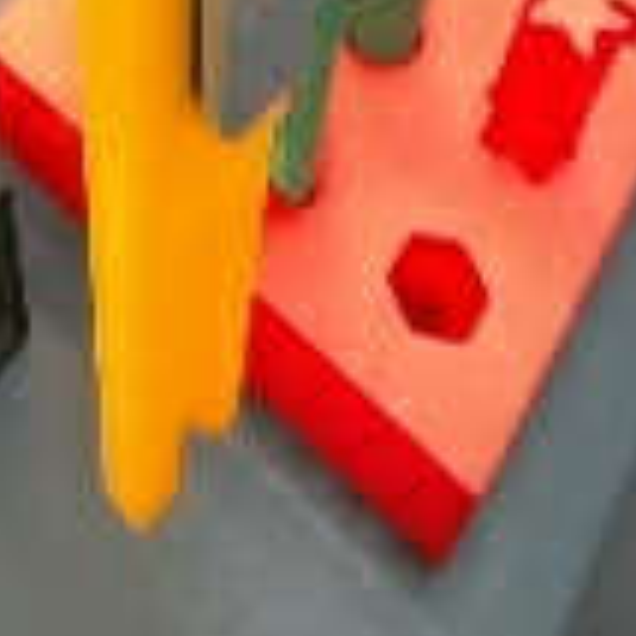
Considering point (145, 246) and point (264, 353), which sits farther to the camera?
point (264, 353)

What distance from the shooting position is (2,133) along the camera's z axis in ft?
1.27

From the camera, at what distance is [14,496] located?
13.21 inches

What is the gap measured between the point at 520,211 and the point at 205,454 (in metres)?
0.14

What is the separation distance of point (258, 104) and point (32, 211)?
262 mm

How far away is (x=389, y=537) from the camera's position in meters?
0.36

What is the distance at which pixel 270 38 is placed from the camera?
0.14 meters

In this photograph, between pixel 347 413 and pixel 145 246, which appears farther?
pixel 347 413

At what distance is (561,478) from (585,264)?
64 millimetres

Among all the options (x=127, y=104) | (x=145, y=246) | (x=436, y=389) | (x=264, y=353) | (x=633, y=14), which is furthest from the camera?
(x=633, y=14)

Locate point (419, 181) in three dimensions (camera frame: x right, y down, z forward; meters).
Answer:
(0.037, -0.039, 0.359)

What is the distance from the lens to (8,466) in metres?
0.34

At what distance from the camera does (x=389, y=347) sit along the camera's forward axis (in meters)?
0.33

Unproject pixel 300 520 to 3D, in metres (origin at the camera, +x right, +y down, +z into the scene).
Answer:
(-0.008, 0.056, 0.353)

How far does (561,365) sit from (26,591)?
0.22 meters

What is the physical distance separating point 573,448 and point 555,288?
5.9 centimetres

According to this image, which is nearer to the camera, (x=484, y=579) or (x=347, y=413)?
(x=347, y=413)

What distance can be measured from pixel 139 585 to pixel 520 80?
193 millimetres

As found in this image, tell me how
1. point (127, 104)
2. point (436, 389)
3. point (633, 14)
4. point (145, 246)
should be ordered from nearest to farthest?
point (127, 104) < point (145, 246) < point (436, 389) < point (633, 14)

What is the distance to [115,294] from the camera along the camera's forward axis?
18.0 cm

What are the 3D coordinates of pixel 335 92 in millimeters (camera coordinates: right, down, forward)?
(6, -67, 370)

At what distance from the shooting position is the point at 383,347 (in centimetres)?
32.8

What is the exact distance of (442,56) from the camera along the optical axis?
0.39 meters
